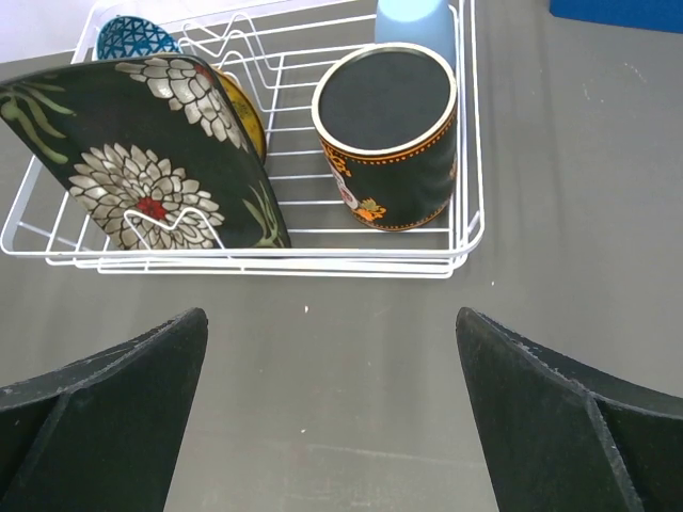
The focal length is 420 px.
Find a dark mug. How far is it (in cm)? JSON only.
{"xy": [385, 101], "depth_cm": 29.0}
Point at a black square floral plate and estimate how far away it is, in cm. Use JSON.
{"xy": [141, 136], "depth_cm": 32.7}
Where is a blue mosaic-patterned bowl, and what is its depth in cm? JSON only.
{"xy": [126, 36], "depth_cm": 42.6}
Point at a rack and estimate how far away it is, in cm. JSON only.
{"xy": [292, 152], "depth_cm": 45.5}
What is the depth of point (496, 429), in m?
0.11
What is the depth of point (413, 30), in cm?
32.7
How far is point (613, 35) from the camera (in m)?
0.42
